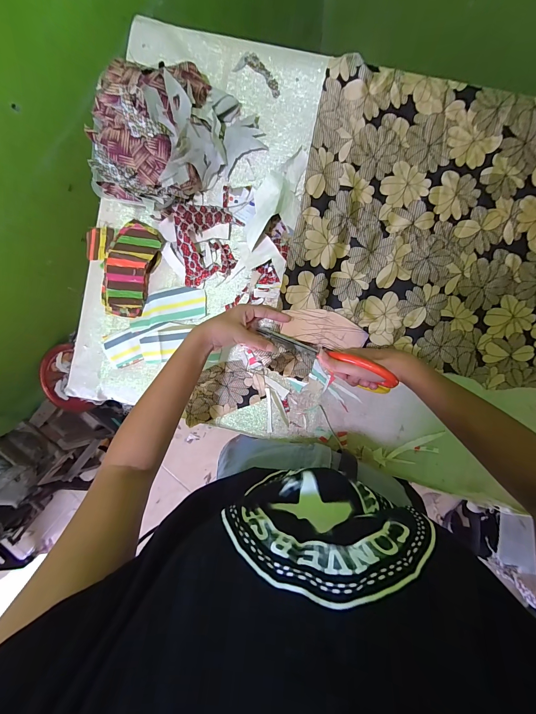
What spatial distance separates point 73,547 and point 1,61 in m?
0.715

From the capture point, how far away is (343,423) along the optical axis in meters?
0.484

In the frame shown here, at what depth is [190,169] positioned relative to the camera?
1.405ft

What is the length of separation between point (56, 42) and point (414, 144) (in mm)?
616

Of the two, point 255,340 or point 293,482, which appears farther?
point 255,340

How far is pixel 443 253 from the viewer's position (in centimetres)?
44.3

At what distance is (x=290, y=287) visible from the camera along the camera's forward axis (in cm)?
45.6

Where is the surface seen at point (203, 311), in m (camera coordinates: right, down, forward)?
(-0.108, -0.075, 0.487)

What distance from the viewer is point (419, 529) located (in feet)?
0.739

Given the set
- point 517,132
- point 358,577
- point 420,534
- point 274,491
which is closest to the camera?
point 358,577

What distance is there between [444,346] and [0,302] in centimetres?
107.5

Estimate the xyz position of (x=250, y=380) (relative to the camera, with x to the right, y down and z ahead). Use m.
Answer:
(-0.030, 0.040, 0.489)

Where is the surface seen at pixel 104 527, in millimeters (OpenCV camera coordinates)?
(-137, 143, 246)

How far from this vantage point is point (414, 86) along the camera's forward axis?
0.424 metres

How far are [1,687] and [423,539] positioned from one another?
0.248 metres

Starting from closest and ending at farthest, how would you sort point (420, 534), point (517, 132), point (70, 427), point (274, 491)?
point (420, 534), point (274, 491), point (517, 132), point (70, 427)

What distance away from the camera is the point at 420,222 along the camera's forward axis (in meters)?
0.443

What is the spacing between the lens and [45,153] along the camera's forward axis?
0.608 meters

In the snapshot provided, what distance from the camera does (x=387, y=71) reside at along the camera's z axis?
1.402 feet

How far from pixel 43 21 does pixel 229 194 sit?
399 millimetres

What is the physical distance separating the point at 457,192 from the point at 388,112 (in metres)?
0.157

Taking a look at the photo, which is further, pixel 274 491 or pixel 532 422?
pixel 532 422

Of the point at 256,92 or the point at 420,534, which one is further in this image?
the point at 256,92
